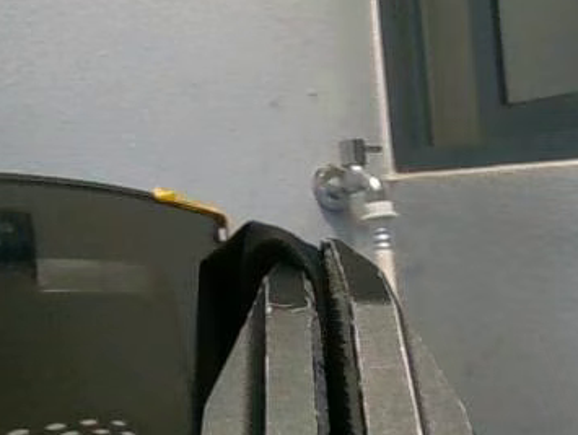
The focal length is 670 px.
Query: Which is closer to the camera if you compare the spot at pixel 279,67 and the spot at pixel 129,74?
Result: Of the spot at pixel 279,67 and the spot at pixel 129,74, the lower depth value goes to the spot at pixel 129,74.
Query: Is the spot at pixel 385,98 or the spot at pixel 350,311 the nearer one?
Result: Between the spot at pixel 385,98 and the spot at pixel 350,311, the one closer to the camera is the spot at pixel 350,311.
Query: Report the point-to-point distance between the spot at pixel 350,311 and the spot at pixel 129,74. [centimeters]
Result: The actual distance between the spot at pixel 350,311 and the spot at pixel 129,74 is close to 54.3 centimeters.
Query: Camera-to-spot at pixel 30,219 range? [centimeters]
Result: The spot at pixel 30,219 has a depth from the camera of 37.3 centimeters.
